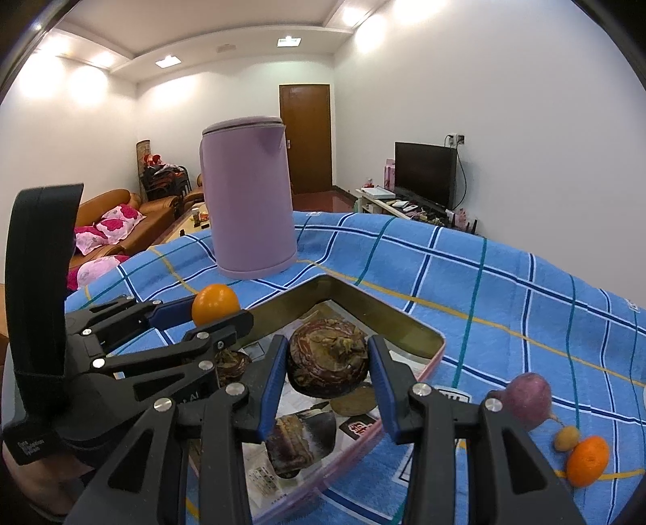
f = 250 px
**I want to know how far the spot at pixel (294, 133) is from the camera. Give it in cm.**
Approximately 376.3 centimetres.

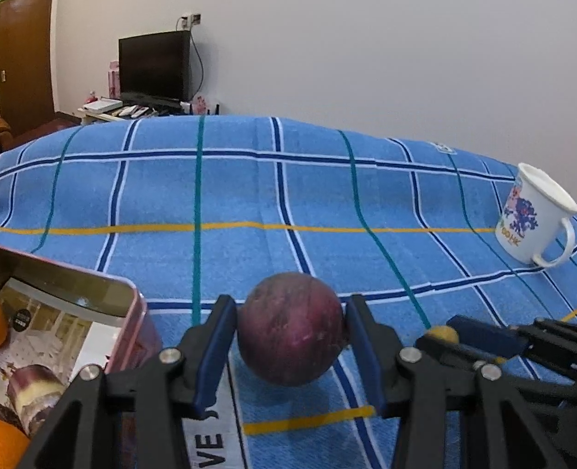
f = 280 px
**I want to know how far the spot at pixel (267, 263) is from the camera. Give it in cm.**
Approximately 20.9 centimetres.

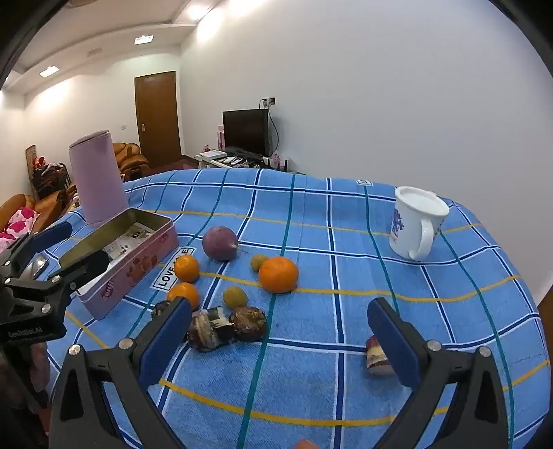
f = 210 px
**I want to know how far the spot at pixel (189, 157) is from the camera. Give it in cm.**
Approximately 378.6 centimetres.

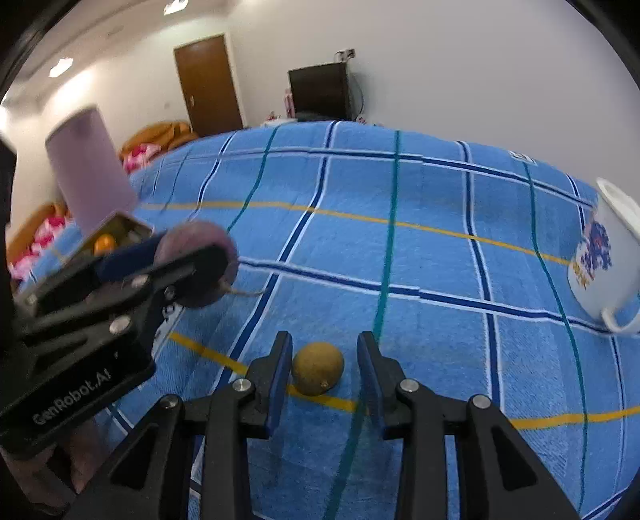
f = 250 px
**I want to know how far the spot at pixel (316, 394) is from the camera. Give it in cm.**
Approximately 11.7 centimetres.

